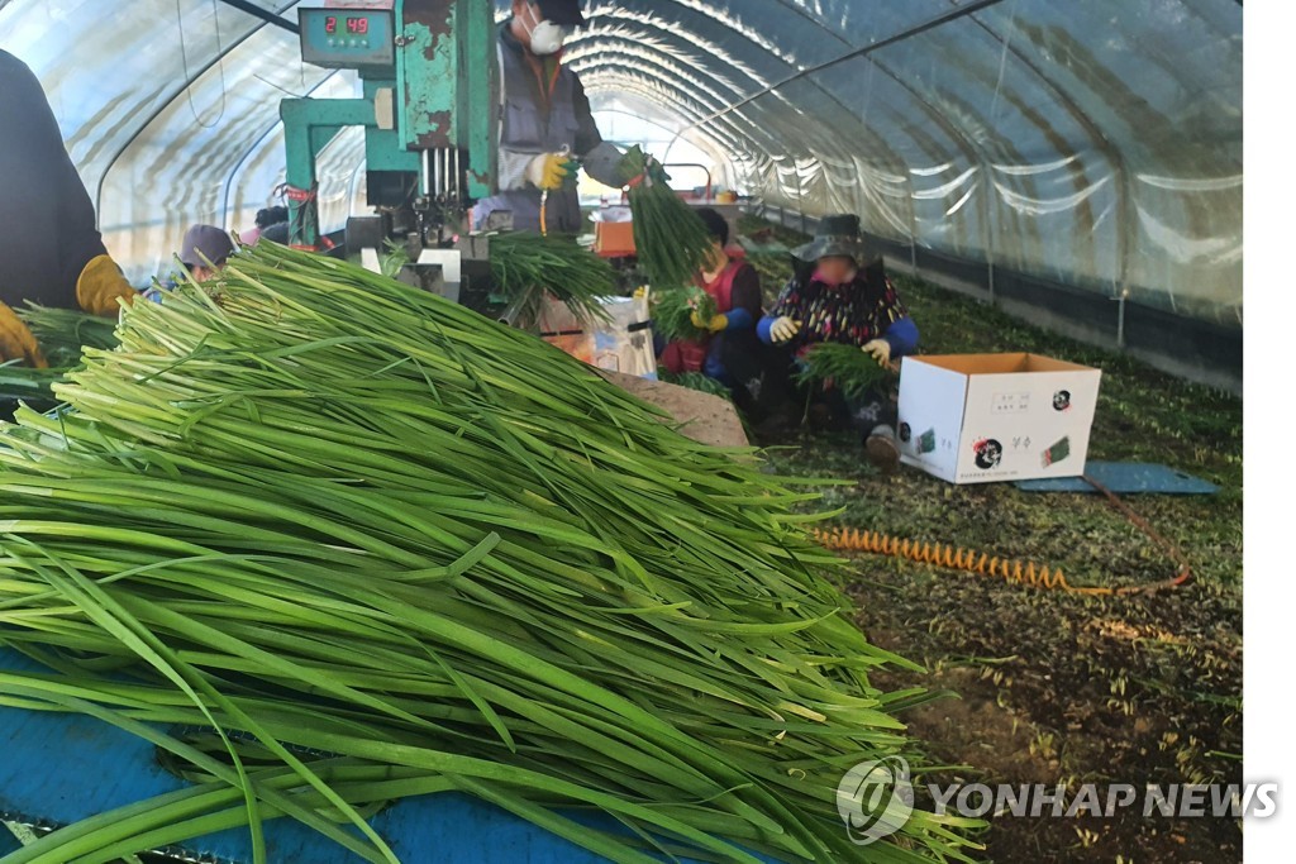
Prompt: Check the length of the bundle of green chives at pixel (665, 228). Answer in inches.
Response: 15.7 inches.

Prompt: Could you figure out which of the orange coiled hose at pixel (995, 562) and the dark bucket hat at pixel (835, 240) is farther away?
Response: The dark bucket hat.

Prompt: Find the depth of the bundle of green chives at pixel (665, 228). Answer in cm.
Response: 284.9 centimeters.

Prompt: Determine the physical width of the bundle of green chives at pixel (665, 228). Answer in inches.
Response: 7.4 inches.

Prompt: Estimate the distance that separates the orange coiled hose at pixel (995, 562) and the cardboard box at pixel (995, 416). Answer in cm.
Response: 61.8 centimeters.

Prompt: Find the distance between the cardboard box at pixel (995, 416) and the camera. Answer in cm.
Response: 308.8 centimeters.

